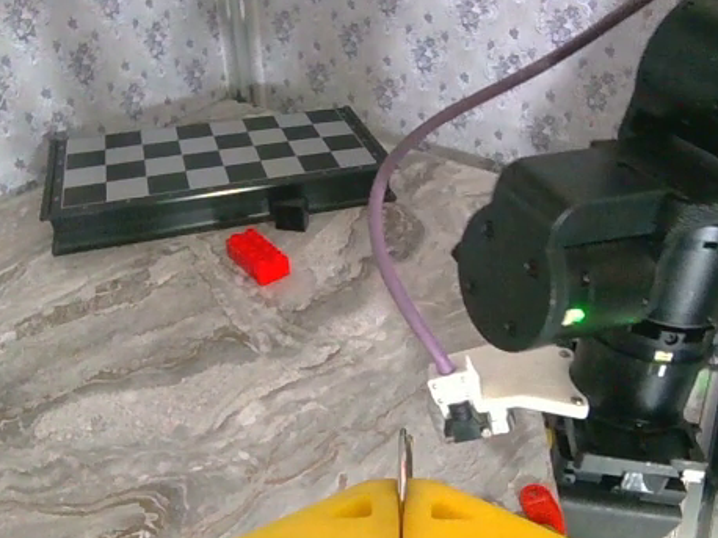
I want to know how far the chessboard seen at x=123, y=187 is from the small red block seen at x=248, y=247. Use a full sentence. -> The direct distance between the chessboard seen at x=123, y=187 and the small red block seen at x=248, y=247 works out to 6.1 in.
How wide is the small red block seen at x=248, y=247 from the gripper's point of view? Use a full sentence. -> To grasp the small red block seen at x=248, y=247, the gripper must open about 1.4 in.
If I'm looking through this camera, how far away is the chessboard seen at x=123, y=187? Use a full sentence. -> The chessboard seen at x=123, y=187 appears at a camera distance of 24.2 in.
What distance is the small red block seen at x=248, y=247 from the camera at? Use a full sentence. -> The scene depth at the small red block seen at x=248, y=247 is 22.7 in.
